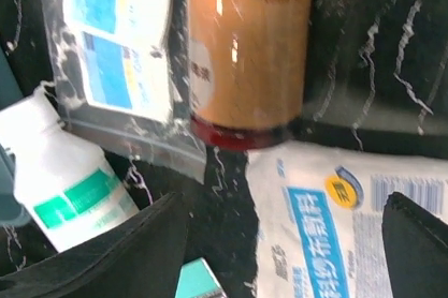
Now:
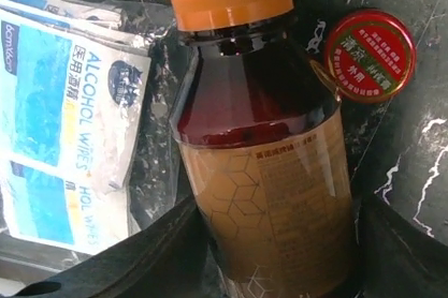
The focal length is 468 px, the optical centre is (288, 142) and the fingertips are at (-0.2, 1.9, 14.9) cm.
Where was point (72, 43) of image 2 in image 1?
out of view
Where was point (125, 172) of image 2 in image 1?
[162, 33]
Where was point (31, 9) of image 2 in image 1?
out of view
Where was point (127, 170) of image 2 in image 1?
[163, 33]
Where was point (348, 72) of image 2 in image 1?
out of view
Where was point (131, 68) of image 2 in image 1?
out of view
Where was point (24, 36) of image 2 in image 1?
out of view
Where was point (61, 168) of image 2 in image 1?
[117, 35]
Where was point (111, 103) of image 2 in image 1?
out of view
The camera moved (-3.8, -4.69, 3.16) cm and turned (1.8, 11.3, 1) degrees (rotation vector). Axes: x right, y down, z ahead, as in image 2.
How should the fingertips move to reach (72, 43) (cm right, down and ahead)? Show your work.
Same point in image 1: out of view, so can't triangulate
Estimated depth ≈ 13.3 cm
Right of the camera = (x − centre x) × depth ÷ focal length = (72 − 288) × 13.3 ÷ 468 = -6.1 cm
Down from the camera = (y − centre y) × depth ÷ focal length = (43 − 142) × 13.3 ÷ 468 = -2.8 cm
Offset = (right, down, depth) − fingertips = (-6.1, -2.8, 13.3) − (-0.2, 1.9, 14.9) = (-5.9, -4.7, -1.6) cm
Between the fingers? no
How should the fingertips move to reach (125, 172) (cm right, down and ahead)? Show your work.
Same point in image 1: (162, 33)
Lens distortion: small
Without the rotation = (162, 33) rotated by (-1.8, -11.3, -1) degrees = (55, 44)
Shift in y = 44 − 172 = -128 px
Pixels from centre = 44 − 142 = -98 px
Depth = (focal length × move down − pixels from centre × move ahead) ÷ shift = (468 × (-4.69) − (-98) × 3.16) ÷ (-128) = (-2194.92 − (-309.68)) ÷ (-128) = -1885.24 ÷ (-128) = 14.7 cm
Right of the camera = (x − centre x) × depth ÷ focal length = (125 − 288) × 14.7 ÷ 468 = -5.1 cm
Down from the camera = (y − centre y) × depth ÷ focal length = (172 − 142) × 14.7 ÷ 468 = 0.9 cm
Offset = (right, down, depth) − fingertips = (-5.1, 0.9, 14.7) − (-0.2, 1.9, 14.9) = (-4.9, -1.0, -0.2) cm
Between the fingers? maybe
